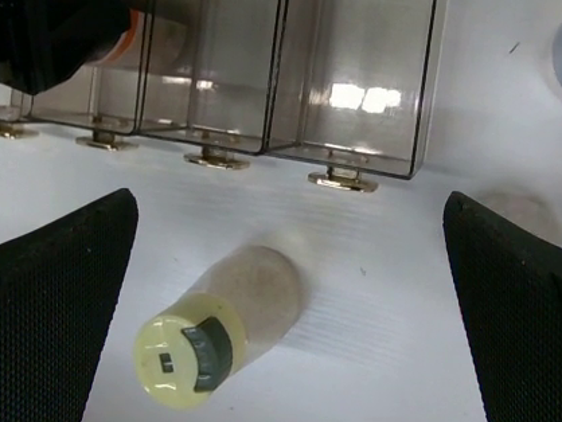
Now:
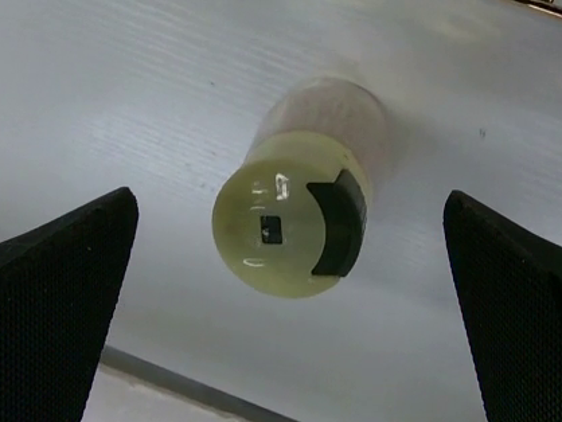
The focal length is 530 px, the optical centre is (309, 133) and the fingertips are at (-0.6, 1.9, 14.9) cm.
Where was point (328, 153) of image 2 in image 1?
[201, 306]
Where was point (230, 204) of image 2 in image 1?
[141, 347]
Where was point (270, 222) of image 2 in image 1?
[165, 357]
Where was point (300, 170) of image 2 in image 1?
[177, 320]
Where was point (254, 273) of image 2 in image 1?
[162, 394]
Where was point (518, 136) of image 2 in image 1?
[387, 271]
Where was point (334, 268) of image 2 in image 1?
[206, 385]
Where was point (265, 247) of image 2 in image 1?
[165, 375]
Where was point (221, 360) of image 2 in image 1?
out of view
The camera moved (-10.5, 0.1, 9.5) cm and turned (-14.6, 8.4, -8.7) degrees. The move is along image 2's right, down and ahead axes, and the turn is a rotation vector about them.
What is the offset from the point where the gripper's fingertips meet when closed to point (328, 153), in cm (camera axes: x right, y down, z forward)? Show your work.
In image 1: (201, 306)
Lens distortion: small
Without the rotation = (201, 306) rotated by (14.6, -8.4, 8.7) degrees = (109, 146)
Shift in x = 109 − 328 = -219 px
Pixels from centre = 109 − 309 = -200 px
Depth = (focal length × move right − pixels from centre × move ahead) ÷ shift = (530 × (-10.5) − (-200) × 9.5) ÷ (-219) = (-5565 − (-1900)) ÷ (-219) = -3665 ÷ (-219) = 16.7 cm
Right of the camera = (x − centre x) × depth ÷ focal length = (328 − 309) × 16.7 ÷ 530 = 0.6 cm
Down from the camera = (y − centre y) × depth ÷ focal length = (153 − 133) × 16.7 ÷ 530 = 0.6 cm
Offset = (right, down, depth) − fingertips = (0.6, 0.6, 16.7) − (-0.6, 1.9, 14.9) = (1.2, -1.3, 1.8) cm
Between the fingers? no
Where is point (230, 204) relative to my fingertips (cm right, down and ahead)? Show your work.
In image 1: (141, 347)
Lens distortion: small
Without the rotation = (141, 347) rotated by (14.6, -8.4, 8.7) degrees = (43, 177)
Shift in x = 43 − 230 = -187 px
Pixels from centre = 43 − 309 = -266 px
Depth = (focal length × move right − pixels from centre × move ahead) ÷ shift = (530 × (-10.5) − (-266) × 9.5) ÷ (-187) = (-5565 − (-2527)) ÷ (-187) = -3038 ÷ (-187) = 16.2 cm
Right of the camera = (x − centre x) × depth ÷ focal length = (230 − 309) × 16.2 ÷ 530 = -2.4 cm
Down from the camera = (y − centre y) × depth ÷ focal length = (204 − 133) × 16.2 ÷ 530 = 2.2 cm
Offset = (right, down, depth) − fingertips = (-2.4, 2.2, 16.2) − (-0.6, 1.9, 14.9) = (-1.8, 0.3, 1.3) cm
Between the fingers? maybe
